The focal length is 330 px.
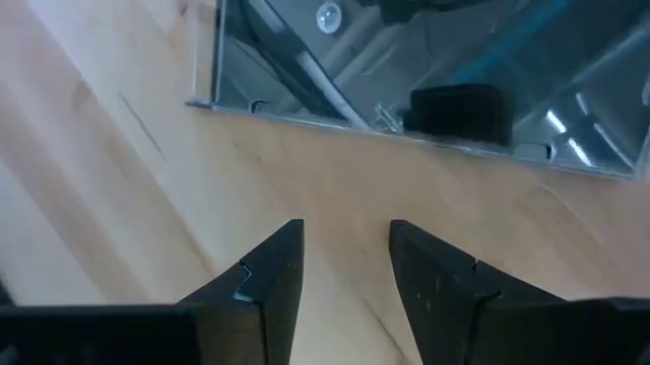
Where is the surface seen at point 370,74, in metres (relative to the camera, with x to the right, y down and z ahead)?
(0.014, -0.033, 0.100)

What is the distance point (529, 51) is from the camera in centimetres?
8.5

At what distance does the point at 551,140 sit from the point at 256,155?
0.296ft

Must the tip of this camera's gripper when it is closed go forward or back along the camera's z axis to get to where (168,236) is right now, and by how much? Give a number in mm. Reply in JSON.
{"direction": "forward", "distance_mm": 39}

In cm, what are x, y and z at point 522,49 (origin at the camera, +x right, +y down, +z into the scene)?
(5.1, -3.5, 8.5)

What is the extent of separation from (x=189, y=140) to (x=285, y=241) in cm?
6.9

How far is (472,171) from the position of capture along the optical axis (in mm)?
94

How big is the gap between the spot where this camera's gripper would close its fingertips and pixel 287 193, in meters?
0.029

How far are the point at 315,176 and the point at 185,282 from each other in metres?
0.085

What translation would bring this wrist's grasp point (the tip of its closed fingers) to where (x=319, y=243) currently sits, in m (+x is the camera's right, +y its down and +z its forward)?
(-0.012, 0.002, 0.005)

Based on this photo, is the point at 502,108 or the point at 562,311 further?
the point at 502,108

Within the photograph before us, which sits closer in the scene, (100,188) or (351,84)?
(351,84)

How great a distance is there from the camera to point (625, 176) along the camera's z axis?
8.3 centimetres

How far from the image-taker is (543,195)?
89mm

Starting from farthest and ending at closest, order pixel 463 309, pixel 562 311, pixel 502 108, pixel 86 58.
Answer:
pixel 86 58, pixel 502 108, pixel 463 309, pixel 562 311

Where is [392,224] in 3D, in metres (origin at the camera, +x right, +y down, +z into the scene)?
(0.022, 0.013, 0.108)

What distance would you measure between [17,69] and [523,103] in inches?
8.40

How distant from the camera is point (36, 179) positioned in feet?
0.548

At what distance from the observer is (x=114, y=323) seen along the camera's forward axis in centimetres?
3.4

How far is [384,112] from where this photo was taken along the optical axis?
0.100 m

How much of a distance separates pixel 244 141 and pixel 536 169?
9.2 centimetres

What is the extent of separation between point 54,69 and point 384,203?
0.523 ft

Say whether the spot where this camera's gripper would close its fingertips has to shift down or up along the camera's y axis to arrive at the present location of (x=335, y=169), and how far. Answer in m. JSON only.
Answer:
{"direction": "up", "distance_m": 0.023}

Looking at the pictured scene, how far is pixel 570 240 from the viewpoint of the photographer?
8.9 centimetres

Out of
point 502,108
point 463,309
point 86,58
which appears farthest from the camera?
point 86,58

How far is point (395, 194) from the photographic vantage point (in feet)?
0.337

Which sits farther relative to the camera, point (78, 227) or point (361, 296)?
point (78, 227)
